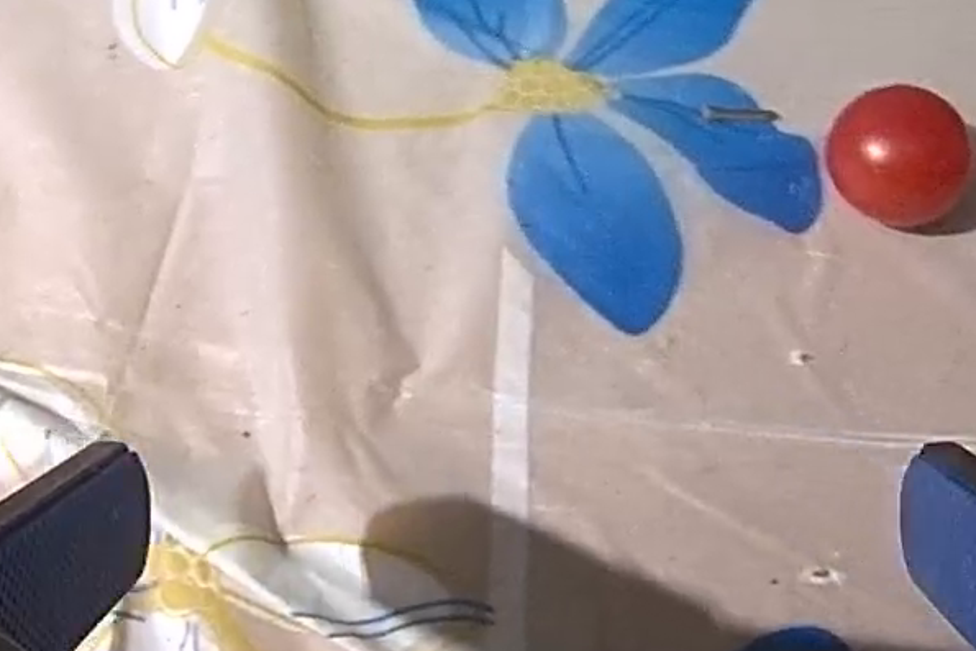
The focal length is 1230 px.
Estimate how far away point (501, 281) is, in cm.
21.5
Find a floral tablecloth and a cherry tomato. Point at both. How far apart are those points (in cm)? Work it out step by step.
Floral tablecloth: pixel (273, 254), depth ≈ 21.5 cm
Cherry tomato: pixel (899, 154), depth ≈ 21.1 cm
Difference in the image plane ≈ 11.2 cm
Depth difference = 21.5 − 21.1 = 0.4 cm
Distance = √(difference in the image plane² + depth difference²) = √(11.2² + 0.4²) = 11.2 cm
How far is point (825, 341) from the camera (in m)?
0.208
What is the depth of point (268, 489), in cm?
18.9
